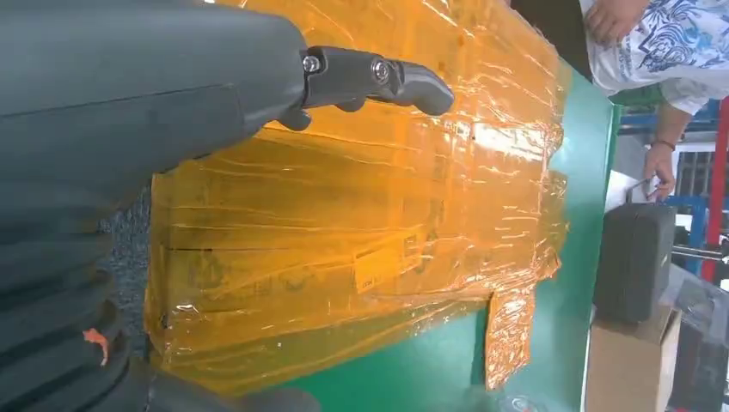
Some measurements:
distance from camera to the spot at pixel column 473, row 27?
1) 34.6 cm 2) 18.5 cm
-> 1
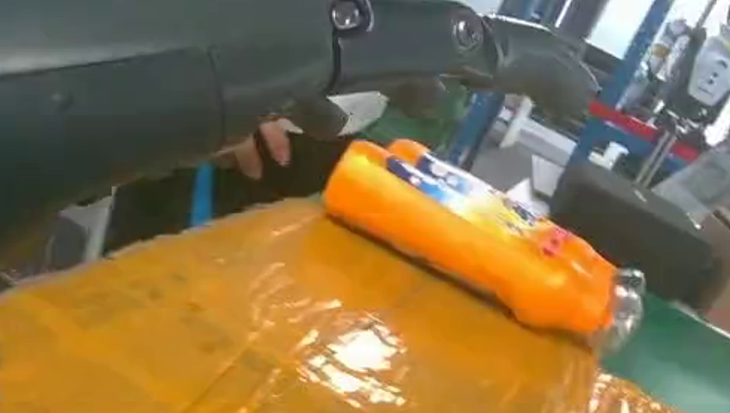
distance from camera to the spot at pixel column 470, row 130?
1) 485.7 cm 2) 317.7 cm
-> 2
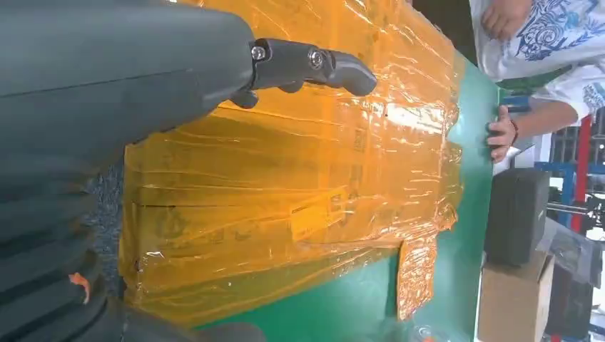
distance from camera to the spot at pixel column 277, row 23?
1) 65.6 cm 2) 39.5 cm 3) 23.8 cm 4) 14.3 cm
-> 3
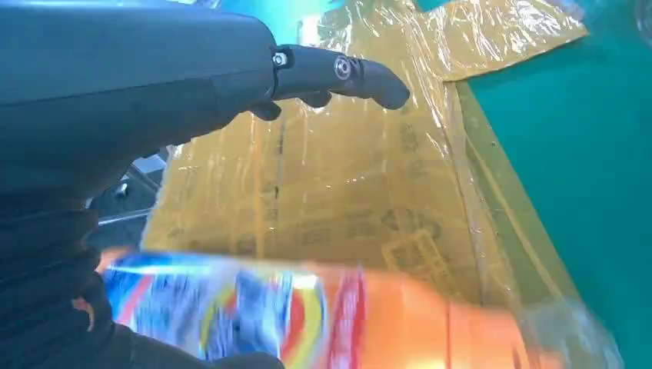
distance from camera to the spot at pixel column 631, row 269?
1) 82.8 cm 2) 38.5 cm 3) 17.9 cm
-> 3
